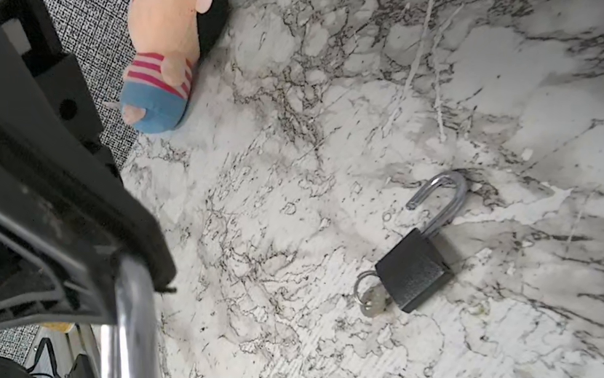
Camera-to-surface at [586, 173] range, in inches?
=> 9.8
Farther one, the surface at [90, 256] or the surface at [174, 17]?
=> surface at [174, 17]
How far from the camera would you say the surface at [51, 293] is, in inches?
=> 3.6
